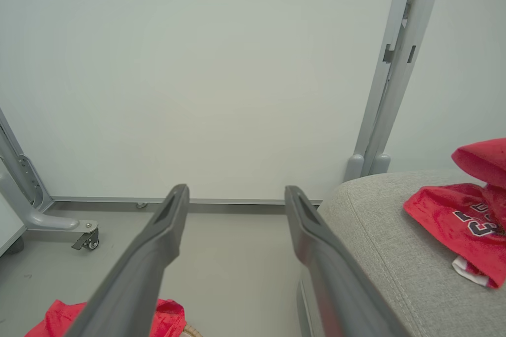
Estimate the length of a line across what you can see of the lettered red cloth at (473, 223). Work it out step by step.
Actual size ≈ 13.1 cm
Edges: (473, 144), (473, 281)
Size in the image = 281 - 144 = 137 px
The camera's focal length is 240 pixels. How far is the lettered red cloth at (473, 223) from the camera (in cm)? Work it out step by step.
Distance from the camera = focal length × actual size / size in the image = 240 × 13.1 / 137 = 22.9 cm
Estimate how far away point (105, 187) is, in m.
0.765
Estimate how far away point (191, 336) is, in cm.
37.4
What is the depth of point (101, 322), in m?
0.055
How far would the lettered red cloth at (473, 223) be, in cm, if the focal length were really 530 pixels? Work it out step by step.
Distance from the camera = focal length × actual size / size in the image = 530 × 13.1 / 137 = 50.7 cm
